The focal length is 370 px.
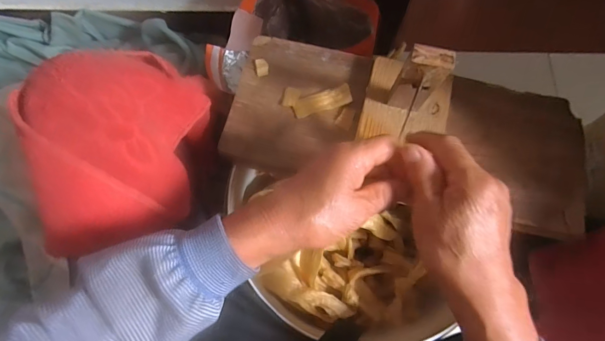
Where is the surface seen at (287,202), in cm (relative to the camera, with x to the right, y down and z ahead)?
(-1.1, 2.3, 26.1)

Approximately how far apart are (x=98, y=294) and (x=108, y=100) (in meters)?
0.156

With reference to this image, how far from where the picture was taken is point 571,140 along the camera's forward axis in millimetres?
397

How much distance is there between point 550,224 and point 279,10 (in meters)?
0.520

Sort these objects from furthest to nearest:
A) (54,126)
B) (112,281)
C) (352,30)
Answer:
(352,30)
(54,126)
(112,281)

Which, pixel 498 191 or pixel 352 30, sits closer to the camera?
pixel 498 191

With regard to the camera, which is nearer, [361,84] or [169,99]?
[169,99]

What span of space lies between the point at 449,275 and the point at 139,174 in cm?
25.6

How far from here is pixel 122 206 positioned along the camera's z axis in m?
0.303

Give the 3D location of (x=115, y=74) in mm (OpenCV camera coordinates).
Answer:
(-159, -81, 312)

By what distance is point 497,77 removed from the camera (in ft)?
2.755

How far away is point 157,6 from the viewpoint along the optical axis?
0.693m

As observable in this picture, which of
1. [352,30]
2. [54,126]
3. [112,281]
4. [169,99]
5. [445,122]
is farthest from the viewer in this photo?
[352,30]

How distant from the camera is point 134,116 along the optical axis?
1.039 ft

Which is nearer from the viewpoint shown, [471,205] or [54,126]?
[471,205]

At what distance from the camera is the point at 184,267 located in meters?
0.247

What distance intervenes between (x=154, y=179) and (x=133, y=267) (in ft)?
0.310

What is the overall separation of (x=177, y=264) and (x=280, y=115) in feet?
0.711

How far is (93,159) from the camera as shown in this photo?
0.295 m

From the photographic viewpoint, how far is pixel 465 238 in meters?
0.246

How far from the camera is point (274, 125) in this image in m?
0.411

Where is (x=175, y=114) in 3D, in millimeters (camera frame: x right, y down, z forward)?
(-124, -55, 357)

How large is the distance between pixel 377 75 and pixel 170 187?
0.246 metres
